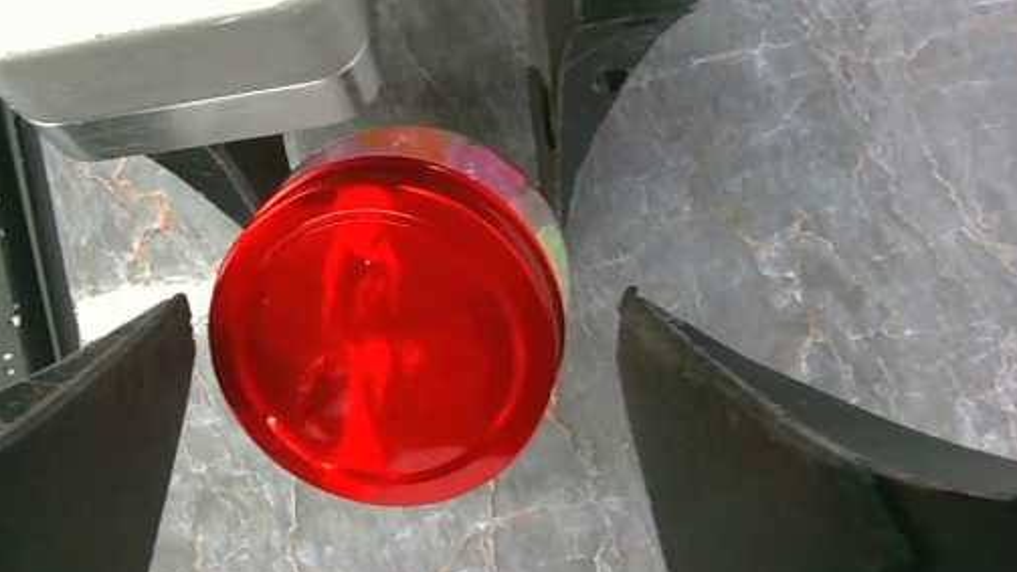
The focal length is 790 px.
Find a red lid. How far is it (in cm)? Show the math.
Location: (385, 332)
Opposite edges: (230, 251), (545, 408)
Apparent size = sqrt((545 - 230)^2 + (408 - 251)^2) = 352 px
Real size: about 6.1 cm
Depth = focal length * real size / apparent size = 790 * 6.1 / 352 = 13.7 cm
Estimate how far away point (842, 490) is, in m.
0.07
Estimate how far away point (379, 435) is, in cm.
14.0
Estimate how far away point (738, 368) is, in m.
0.11
